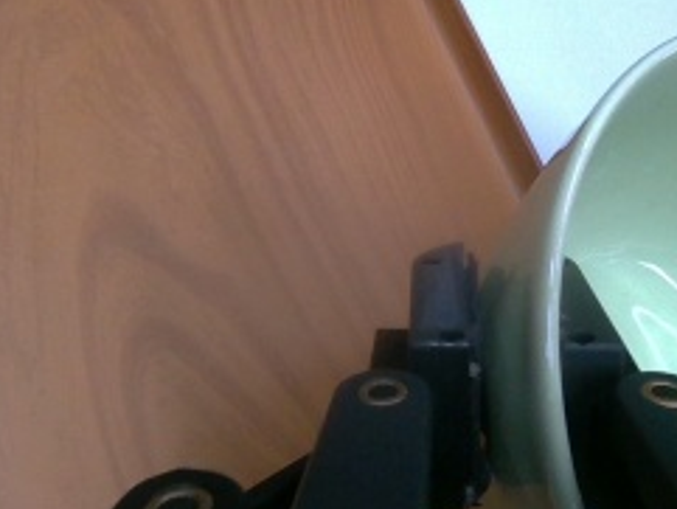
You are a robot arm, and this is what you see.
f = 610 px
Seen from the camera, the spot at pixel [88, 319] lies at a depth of 163 millimeters.
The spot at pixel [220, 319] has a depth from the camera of 172 millimeters.
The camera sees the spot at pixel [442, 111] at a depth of 227 millimeters.
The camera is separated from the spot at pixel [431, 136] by 221 millimeters.
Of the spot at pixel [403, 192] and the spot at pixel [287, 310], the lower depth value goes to the spot at pixel [287, 310].
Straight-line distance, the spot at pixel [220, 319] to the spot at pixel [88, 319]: 32 millimeters.
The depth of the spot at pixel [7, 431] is 149 millimeters.
